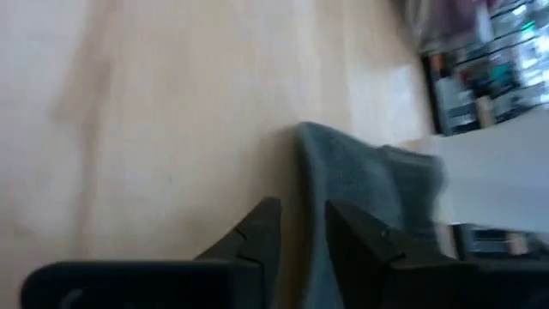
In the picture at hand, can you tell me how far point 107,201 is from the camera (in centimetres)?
9.3

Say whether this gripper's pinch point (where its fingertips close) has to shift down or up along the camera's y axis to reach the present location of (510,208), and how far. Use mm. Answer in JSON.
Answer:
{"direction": "down", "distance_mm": 36}

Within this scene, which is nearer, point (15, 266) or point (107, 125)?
point (15, 266)

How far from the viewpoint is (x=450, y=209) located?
1.099ft

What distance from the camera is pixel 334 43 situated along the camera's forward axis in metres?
0.265

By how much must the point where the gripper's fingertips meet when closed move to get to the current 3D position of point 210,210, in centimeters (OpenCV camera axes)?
(-4.0, 0.5, 1.5)

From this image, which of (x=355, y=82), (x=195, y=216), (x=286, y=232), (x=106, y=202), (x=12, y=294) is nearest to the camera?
(x=12, y=294)

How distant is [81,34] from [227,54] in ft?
0.229

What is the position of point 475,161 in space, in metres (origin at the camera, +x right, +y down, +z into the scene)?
(0.232, 0.005, 0.320)

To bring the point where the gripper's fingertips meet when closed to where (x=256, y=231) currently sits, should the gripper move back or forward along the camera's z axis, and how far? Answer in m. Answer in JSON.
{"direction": "back", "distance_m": 0.036}

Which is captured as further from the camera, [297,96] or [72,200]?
[297,96]

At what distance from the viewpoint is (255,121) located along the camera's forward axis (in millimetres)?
158

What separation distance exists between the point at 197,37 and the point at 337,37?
18.0 cm

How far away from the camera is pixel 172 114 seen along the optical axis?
11.8 centimetres

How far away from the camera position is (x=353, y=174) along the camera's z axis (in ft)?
0.576

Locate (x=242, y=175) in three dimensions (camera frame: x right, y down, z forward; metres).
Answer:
(-0.018, 0.009, 0.144)

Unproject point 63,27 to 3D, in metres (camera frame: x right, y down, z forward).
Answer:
(-0.071, -0.043, 0.091)

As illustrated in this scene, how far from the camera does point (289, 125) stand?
0.184 m

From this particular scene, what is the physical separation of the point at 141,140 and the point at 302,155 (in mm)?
109

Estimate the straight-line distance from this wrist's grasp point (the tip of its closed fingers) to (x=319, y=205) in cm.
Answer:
4.2

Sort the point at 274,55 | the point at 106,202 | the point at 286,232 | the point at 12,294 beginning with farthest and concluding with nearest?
the point at 274,55 → the point at 286,232 → the point at 106,202 → the point at 12,294

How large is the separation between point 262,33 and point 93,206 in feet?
0.459

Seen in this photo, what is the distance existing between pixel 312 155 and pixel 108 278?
129 mm

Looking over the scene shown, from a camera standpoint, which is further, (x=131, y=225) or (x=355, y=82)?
(x=355, y=82)

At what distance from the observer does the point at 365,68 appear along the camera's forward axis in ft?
1.065

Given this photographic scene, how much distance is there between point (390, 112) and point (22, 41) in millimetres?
370

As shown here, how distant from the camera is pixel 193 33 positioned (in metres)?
0.134
